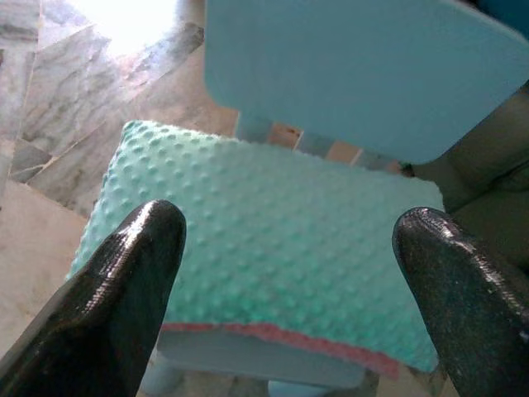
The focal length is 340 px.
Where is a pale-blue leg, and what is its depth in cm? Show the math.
Location: (252, 128)
Edges: (237, 124), (268, 133)
Span in pixels = √((268 − 237)² + (133 − 124)²) = 32 px
True span ≈ 4.5 cm
Distance from the camera = focal length × true span ÷ span in pixels = 340 × 4.5 ÷ 32 = 47.8 cm
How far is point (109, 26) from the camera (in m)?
1.16
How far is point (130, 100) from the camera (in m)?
1.01
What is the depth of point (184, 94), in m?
1.09
